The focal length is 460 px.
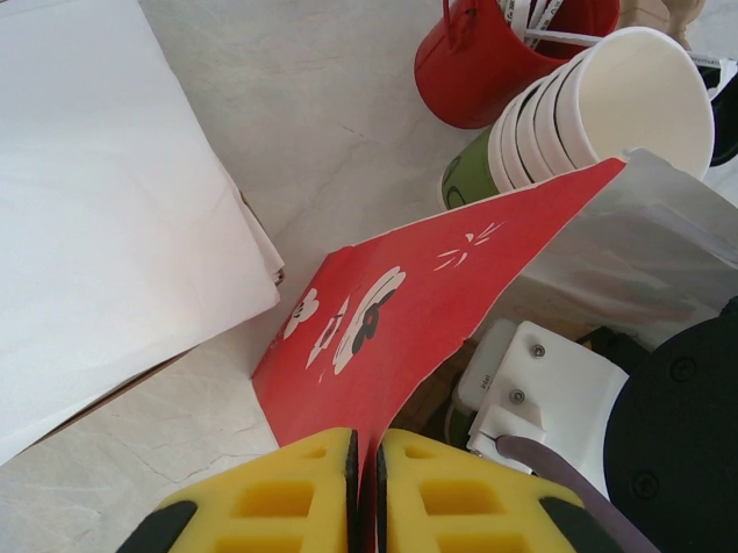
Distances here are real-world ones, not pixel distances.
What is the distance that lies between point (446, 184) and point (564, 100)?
0.461 feet

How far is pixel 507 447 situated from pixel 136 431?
25.1 cm

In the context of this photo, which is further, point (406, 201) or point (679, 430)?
point (406, 201)

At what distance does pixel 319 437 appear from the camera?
8.3cm

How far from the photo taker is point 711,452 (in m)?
0.093

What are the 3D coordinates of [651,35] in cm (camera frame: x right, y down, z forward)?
(14.2, -12.1, 23.0)

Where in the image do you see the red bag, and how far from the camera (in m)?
(392, 301), 0.135 m

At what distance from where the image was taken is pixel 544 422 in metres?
0.164

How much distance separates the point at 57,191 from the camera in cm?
23.9

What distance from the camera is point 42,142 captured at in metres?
0.238

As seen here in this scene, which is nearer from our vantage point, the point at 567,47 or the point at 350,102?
the point at 567,47

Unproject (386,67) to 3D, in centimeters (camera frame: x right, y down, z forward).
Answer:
(1.4, -17.0, 37.2)

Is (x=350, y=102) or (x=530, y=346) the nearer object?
(x=530, y=346)

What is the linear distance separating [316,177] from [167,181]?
0.120 meters

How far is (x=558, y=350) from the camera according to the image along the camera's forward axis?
17.0 cm

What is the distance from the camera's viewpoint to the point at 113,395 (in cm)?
24.9

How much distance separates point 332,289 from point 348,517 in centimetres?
17.7

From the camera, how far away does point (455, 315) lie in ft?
0.308
